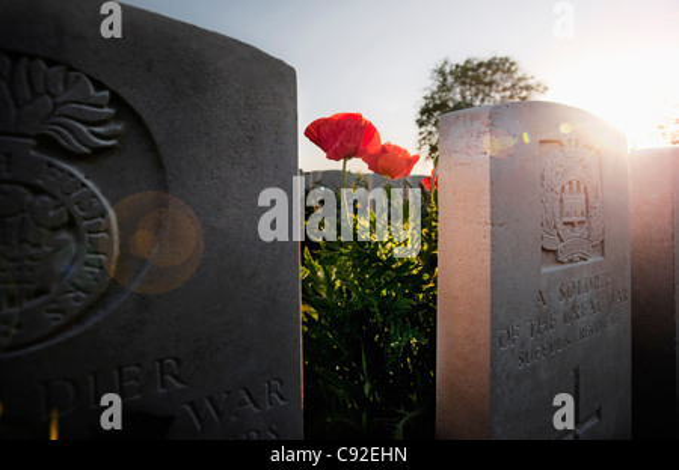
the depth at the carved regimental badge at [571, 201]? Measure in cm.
about 96.0 centimetres

